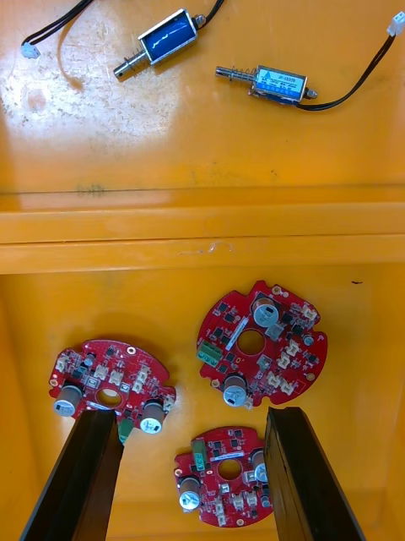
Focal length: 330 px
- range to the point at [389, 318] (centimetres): 25
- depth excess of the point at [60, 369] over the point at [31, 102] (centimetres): 3
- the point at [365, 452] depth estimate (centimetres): 28
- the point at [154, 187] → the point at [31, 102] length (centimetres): 9
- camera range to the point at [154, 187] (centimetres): 22
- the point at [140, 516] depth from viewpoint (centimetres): 29
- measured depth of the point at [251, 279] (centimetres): 23
